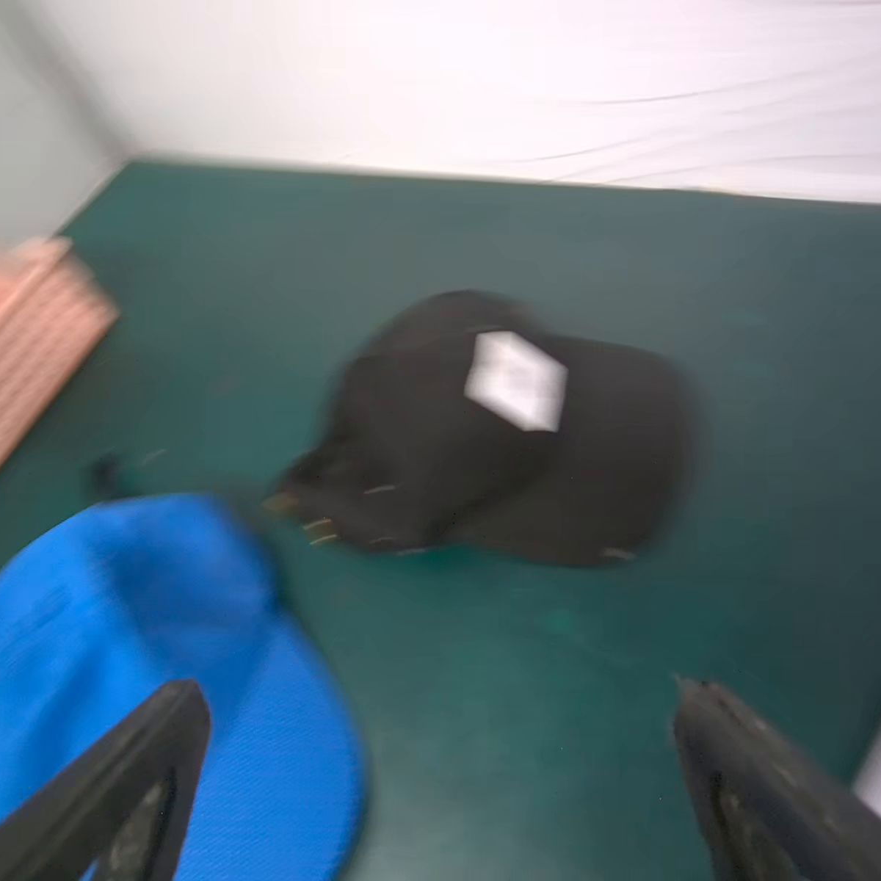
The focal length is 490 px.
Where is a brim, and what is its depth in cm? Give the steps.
Position in the image: (585, 515)
Edges: (539, 561), (648, 352)
Apparent span = sqrt((648 - 539)^2 + (561 - 352)^2) = 236 px
Actual span ≈ 15.9 cm
Distance from the camera = focal length * actual span / apparent span = 490 * 15.9 / 236 = 33.0 cm
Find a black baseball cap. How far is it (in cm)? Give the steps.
Position in the image: (506, 435)
Edges: (329, 414), (691, 439)
Apparent span = sqrt((691 - 329)^2 + (439 - 414)^2) = 363 px
Actual span ≈ 24.2 cm
Distance from the camera = focal length * actual span / apparent span = 490 * 24.2 / 363 = 32.7 cm
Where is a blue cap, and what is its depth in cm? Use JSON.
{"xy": [134, 600], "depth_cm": 30.4}
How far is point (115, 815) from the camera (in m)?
0.082
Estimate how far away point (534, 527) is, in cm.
31.7
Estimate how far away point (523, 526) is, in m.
0.318
